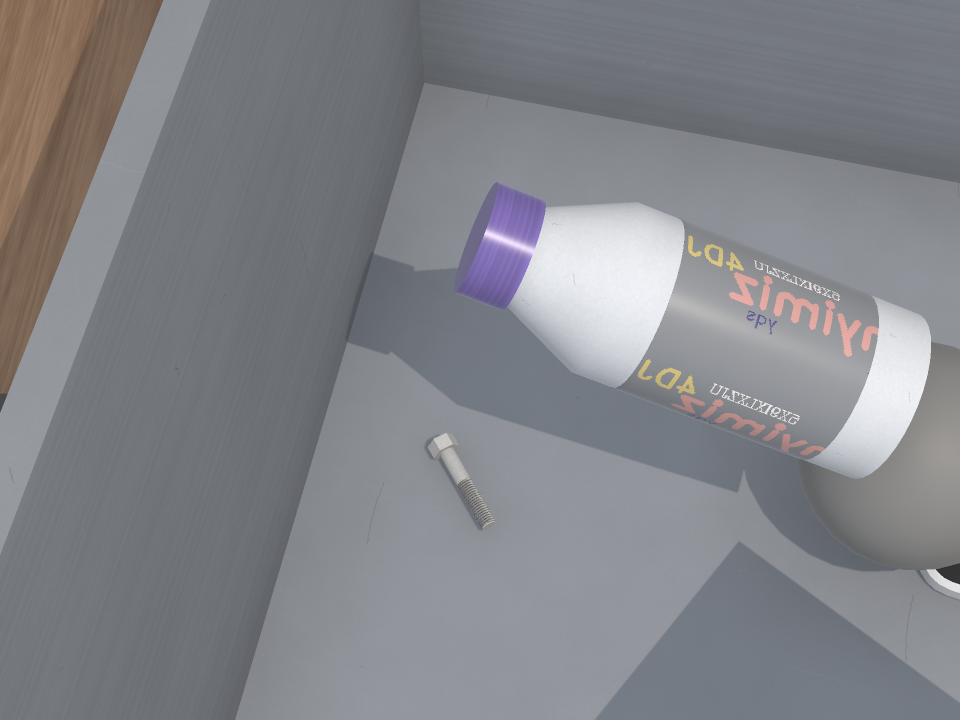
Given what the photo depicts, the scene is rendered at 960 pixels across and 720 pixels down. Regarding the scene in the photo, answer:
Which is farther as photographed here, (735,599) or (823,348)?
(735,599)

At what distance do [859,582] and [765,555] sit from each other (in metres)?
0.03

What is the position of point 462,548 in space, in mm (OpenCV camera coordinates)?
(-5, 58, 483)

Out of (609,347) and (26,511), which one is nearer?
(26,511)

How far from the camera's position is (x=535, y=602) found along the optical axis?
1.561 ft

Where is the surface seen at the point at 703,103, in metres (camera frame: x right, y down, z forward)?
(0.076, -0.087, 0.533)

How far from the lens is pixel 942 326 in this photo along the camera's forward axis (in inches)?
20.32

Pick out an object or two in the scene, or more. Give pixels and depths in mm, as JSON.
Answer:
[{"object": "bottle", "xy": [704, 325], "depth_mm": 385}]

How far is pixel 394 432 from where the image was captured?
50.0 centimetres

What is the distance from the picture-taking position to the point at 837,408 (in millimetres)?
393

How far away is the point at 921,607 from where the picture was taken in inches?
18.69

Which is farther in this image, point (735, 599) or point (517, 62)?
point (517, 62)

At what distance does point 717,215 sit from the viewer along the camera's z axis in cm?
53.5

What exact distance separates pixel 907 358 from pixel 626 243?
7.7cm

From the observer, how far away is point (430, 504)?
0.49 m

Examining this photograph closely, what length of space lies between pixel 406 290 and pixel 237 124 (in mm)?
187

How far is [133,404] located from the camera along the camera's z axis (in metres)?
0.31

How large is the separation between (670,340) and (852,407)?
0.05m
